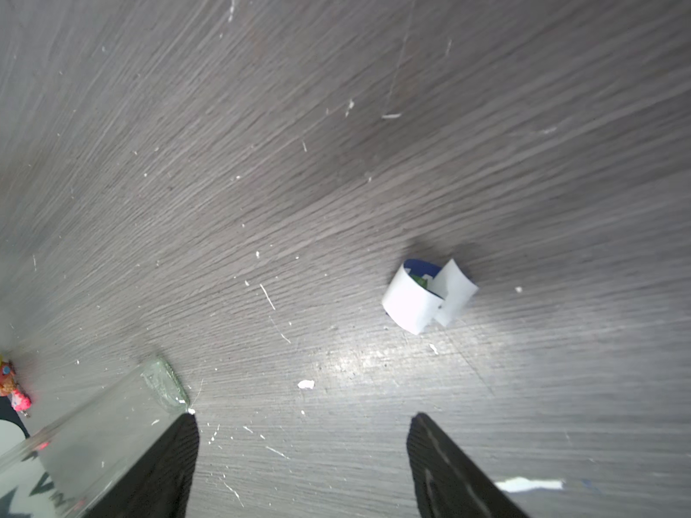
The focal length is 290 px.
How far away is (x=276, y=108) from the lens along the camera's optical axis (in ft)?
0.432

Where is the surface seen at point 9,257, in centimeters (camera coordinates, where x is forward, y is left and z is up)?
(31.9, 42.8, 0.2)

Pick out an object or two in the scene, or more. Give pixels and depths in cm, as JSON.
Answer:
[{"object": "label", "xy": [429, 296], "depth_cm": 11.9}]

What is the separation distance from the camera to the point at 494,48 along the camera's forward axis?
0.099 meters

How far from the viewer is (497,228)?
11.5 centimetres

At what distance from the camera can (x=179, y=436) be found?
76 mm

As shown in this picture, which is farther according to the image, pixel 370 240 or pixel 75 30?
pixel 75 30

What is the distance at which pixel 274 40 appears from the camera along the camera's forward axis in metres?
0.123

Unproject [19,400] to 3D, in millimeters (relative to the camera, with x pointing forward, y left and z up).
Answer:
(467, 606, -247)

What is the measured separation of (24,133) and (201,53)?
0.228m

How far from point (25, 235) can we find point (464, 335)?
0.436m

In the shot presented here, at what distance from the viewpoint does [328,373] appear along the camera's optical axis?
0.554ft

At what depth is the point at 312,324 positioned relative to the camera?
0.533 feet

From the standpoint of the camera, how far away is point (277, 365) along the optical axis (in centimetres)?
18.4

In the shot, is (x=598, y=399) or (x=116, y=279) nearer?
(x=598, y=399)

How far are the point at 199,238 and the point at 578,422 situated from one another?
20.4 cm

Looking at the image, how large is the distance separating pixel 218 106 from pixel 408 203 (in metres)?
0.106

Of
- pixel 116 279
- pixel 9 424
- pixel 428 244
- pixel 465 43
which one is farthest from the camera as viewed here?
pixel 9 424
